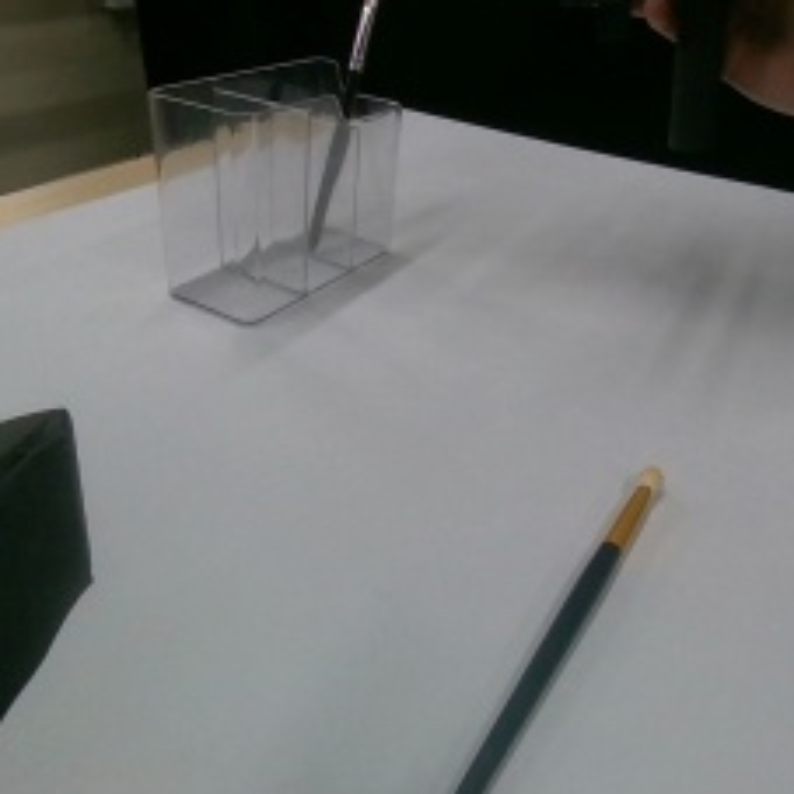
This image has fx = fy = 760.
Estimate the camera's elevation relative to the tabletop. 18.3 cm.
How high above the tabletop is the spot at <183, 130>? 8.7 cm.
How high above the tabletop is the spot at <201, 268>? 2.1 cm.
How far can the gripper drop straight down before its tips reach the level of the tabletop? 11.5 cm.
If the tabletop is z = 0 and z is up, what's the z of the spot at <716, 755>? 0.0 cm.
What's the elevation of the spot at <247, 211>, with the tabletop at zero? 5.5 cm.
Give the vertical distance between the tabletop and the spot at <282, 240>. 3.8 cm.
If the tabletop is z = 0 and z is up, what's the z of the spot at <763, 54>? 12.6 cm.
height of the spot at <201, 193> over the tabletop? 6.0 cm.
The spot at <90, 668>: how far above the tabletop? 0.0 cm.
